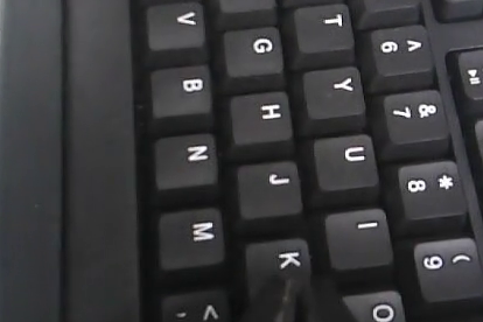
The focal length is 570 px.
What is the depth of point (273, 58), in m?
0.146
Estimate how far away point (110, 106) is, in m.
0.142
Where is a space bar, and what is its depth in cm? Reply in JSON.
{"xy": [103, 310], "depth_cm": 12.6}
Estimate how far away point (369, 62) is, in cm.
14.6
